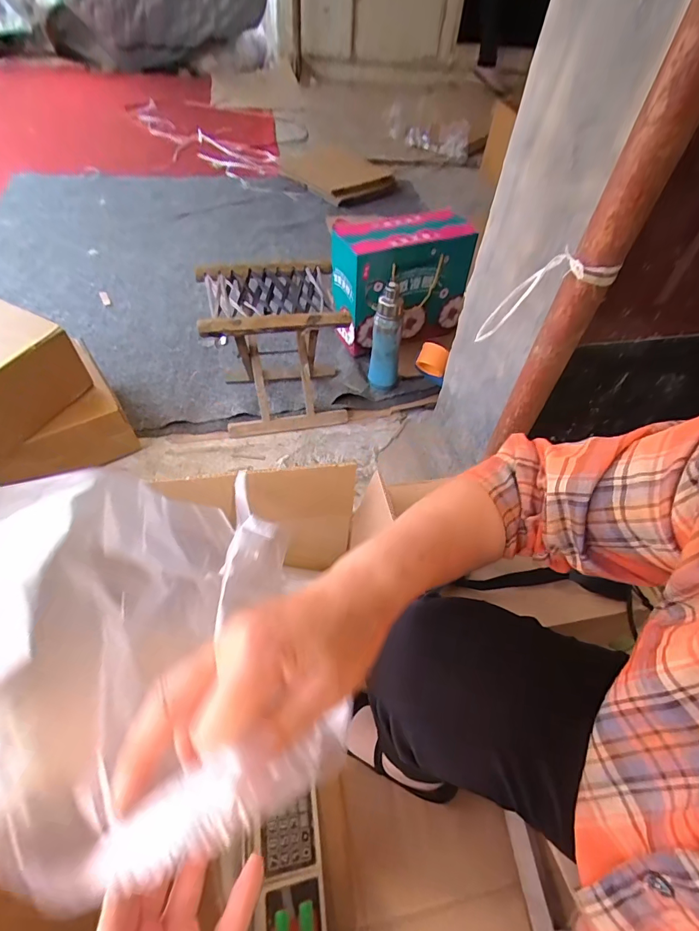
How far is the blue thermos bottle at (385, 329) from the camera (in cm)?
100.7
